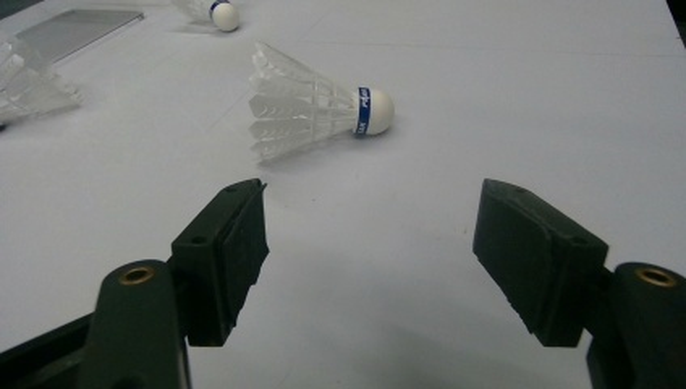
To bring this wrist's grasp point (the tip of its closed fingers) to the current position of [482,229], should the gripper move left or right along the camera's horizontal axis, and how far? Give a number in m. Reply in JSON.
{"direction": "right", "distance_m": 0.028}

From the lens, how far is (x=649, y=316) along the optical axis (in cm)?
5.3

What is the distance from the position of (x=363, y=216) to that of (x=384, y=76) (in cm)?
13.0

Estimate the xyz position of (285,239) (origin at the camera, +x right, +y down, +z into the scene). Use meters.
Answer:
(-0.027, 0.021, 0.165)

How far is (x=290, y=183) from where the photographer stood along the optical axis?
0.190 m

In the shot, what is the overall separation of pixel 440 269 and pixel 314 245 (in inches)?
2.20

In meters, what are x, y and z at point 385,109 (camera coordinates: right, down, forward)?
(0.024, -0.047, 0.194)

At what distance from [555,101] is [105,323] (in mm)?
239

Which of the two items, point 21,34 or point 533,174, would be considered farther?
point 21,34

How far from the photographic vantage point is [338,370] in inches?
4.82

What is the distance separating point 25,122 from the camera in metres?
0.282

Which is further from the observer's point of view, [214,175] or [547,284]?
[214,175]

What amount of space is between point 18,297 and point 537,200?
21.7cm

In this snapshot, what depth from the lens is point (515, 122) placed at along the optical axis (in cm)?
20.2

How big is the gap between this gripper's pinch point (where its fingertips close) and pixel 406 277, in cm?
4.5

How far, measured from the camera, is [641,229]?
14.6cm

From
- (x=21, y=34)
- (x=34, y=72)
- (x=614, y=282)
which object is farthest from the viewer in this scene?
(x=21, y=34)

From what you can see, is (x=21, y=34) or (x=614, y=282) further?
(x=21, y=34)

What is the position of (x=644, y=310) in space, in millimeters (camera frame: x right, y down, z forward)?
(47, 18, 54)

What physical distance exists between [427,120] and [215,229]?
0.168m

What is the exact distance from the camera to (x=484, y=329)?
0.126m

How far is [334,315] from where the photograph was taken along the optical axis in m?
0.136

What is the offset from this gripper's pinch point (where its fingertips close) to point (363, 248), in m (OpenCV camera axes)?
(0.000, 0.017, 0.043)

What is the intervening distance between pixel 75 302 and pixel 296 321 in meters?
0.104

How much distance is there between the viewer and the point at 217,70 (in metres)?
0.298

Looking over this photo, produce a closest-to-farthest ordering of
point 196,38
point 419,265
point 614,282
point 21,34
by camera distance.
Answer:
point 614,282 < point 419,265 < point 196,38 < point 21,34

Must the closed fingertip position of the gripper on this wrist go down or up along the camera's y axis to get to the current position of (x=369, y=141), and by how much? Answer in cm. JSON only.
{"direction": "up", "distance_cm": 3.7}
